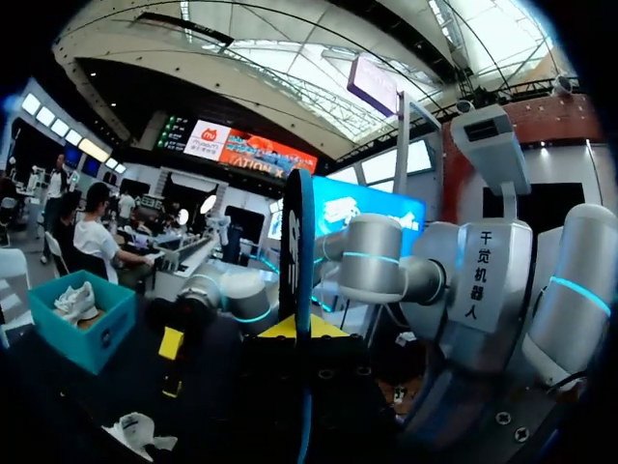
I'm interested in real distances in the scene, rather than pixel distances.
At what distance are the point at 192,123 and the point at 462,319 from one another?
744.9 cm

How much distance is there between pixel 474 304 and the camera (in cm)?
29.3

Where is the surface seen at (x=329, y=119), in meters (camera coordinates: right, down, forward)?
(0.635, -3.328, 5.109)

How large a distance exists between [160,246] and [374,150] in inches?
201.28

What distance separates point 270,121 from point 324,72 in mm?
2218

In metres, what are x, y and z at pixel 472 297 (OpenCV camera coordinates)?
(0.338, 0.124, 0.304)

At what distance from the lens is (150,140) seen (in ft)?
15.630

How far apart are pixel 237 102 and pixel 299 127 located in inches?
79.24

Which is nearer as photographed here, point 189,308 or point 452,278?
point 189,308

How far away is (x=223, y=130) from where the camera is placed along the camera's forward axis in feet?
18.164

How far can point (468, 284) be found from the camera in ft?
1.056

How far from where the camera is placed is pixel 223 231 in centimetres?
323.4

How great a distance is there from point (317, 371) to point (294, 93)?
19.507 ft

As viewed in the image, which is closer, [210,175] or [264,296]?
[264,296]

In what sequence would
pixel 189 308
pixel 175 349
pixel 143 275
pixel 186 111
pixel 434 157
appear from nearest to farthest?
pixel 175 349 → pixel 189 308 → pixel 143 275 → pixel 434 157 → pixel 186 111

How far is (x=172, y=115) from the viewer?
483.1cm

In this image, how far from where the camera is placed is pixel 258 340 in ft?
0.267

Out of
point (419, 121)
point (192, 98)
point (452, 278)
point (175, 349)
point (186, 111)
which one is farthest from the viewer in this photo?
point (186, 111)

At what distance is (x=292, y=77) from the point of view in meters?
4.038

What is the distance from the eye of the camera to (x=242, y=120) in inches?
206.89

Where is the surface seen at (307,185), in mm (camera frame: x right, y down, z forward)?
(0, -26, 101)

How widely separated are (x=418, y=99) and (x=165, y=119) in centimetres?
738.8

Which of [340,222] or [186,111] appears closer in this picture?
[340,222]
